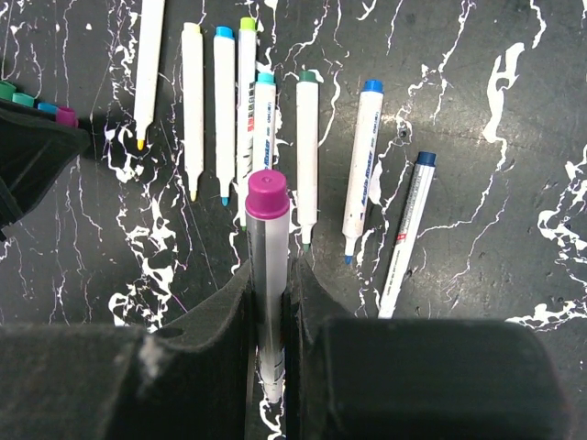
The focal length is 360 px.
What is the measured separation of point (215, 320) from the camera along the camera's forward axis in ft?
0.264

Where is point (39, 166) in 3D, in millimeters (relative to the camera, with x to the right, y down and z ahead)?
(-163, -37, 229)

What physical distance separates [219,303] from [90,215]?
0.239 meters

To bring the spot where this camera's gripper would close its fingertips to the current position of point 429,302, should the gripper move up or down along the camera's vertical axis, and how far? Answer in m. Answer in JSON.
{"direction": "down", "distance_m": 0.034}

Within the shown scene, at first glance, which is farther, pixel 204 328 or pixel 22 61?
pixel 22 61

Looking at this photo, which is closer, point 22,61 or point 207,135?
point 207,135

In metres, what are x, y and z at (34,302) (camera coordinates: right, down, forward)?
(-0.232, 0.071, 0.318)

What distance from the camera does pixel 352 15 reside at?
207 millimetres

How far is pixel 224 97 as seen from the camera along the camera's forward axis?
0.228 m

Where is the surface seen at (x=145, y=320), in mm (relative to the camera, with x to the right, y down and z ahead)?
(-120, 78, 291)

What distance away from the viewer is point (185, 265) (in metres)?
0.270

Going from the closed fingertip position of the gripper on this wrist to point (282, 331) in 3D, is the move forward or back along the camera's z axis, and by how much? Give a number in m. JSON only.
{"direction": "back", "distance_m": 0.025}

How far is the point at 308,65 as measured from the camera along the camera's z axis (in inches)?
8.63

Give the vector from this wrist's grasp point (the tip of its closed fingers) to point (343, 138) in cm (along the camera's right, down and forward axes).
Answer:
(3.9, -6.9, 7.4)

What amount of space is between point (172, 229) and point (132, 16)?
5.82 inches

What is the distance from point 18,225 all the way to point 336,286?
0.895 feet

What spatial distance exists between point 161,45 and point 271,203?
207 mm

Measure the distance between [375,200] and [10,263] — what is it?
1.046 ft

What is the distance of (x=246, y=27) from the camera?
0.216 meters

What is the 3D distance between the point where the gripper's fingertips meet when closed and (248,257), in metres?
0.110

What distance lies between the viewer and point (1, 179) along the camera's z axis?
7.83 inches

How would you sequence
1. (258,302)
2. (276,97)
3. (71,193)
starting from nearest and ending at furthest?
(258,302) → (276,97) → (71,193)

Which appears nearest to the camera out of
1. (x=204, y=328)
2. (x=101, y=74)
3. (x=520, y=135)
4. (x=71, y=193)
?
(x=204, y=328)

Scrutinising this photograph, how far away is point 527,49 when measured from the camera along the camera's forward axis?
0.190 m

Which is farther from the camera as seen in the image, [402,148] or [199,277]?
[199,277]

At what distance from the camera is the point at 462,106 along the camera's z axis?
7.99 inches

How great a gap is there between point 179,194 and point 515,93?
0.219m
